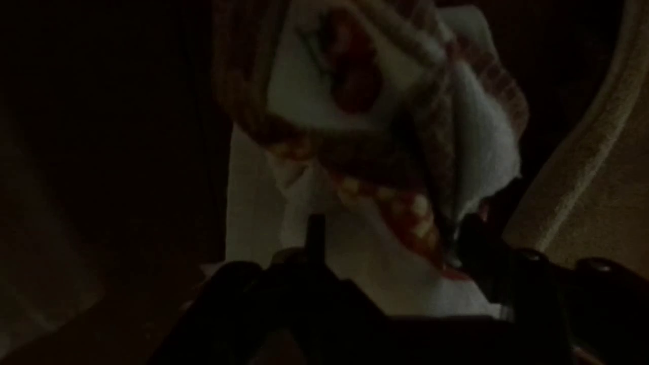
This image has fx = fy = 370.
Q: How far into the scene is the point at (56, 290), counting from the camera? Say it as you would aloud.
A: two hundred twenty-nine millimetres
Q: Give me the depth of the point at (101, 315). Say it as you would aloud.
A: two hundred fifty-seven millimetres
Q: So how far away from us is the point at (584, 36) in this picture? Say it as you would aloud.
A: one hundred ninety-six millimetres
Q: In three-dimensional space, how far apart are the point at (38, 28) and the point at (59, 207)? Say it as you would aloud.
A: ninety-three millimetres
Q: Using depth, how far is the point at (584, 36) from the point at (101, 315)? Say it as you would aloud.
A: three hundred forty-two millimetres
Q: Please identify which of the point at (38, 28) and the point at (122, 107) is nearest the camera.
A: the point at (38, 28)
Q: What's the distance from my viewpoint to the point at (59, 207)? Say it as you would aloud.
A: one hundred ninety-five millimetres
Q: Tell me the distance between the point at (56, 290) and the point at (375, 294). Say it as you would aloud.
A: one hundred ninety-eight millimetres
